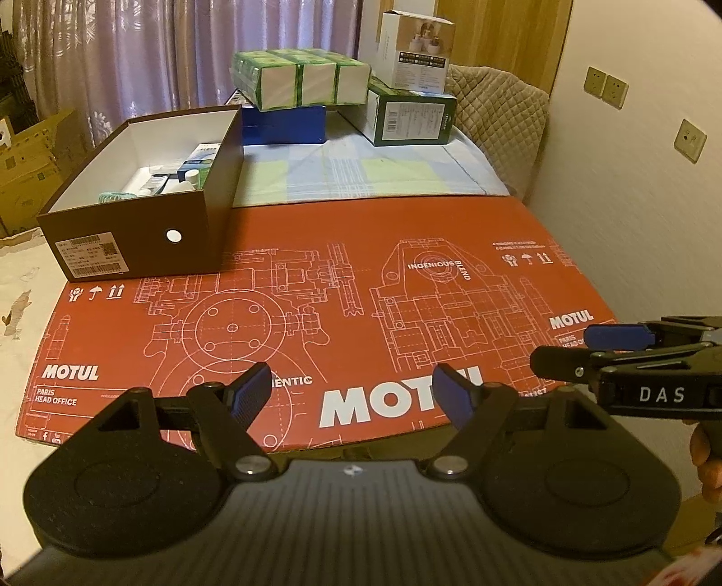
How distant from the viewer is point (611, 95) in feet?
2.169

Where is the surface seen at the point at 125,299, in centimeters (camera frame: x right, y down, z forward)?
(-28.2, 1.6, 34.8)

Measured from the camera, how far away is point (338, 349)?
33.5 cm

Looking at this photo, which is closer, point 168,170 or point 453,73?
point 168,170

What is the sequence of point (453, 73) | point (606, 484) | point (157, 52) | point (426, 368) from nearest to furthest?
point (606, 484) → point (426, 368) → point (453, 73) → point (157, 52)

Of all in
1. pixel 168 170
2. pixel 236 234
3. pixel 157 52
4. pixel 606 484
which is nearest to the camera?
pixel 606 484

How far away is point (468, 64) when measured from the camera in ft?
2.606

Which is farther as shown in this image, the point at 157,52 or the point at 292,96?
the point at 157,52

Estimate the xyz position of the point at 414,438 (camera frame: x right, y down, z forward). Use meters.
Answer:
(0.056, 0.138, 0.279)

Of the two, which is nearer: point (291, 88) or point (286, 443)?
point (286, 443)

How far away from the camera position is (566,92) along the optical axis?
2.697ft

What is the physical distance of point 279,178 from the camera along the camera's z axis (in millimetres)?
568

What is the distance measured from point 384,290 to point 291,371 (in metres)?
0.151

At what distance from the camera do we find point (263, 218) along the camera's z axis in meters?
0.486

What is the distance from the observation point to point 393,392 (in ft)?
0.997

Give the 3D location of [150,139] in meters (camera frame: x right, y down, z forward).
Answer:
(-0.404, -0.294, 0.538)

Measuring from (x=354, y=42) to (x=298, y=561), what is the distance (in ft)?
5.843

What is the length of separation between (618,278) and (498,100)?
2.137 ft

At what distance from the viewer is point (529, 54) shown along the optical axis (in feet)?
2.565

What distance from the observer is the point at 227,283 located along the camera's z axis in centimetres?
38.4

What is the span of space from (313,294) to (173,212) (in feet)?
0.604

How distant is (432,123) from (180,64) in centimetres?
128.0

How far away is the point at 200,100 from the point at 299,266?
1.481 m
